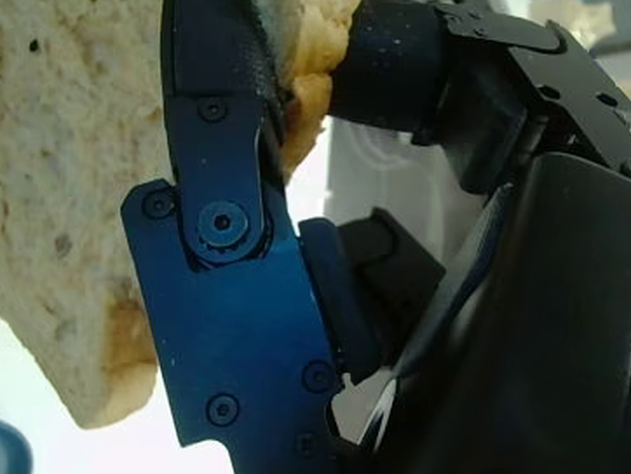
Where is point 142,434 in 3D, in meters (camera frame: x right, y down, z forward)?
(-0.132, 0.152, 0.412)

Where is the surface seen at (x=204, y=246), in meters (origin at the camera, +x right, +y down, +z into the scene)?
(-0.015, 0.001, 0.075)

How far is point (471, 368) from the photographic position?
56mm

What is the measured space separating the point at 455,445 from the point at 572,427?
12mm

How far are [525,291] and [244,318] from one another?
0.123ft

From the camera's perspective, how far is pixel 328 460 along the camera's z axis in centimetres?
6.8

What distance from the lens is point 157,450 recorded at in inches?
16.61

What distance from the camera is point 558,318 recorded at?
2.24 inches

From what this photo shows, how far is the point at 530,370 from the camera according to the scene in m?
0.054

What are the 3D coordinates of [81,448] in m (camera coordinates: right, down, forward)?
(-0.159, 0.145, 0.370)

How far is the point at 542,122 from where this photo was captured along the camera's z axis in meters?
0.098

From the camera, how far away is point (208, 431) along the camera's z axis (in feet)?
0.233

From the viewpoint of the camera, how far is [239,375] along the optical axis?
0.072 meters

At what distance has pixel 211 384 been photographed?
0.237 ft
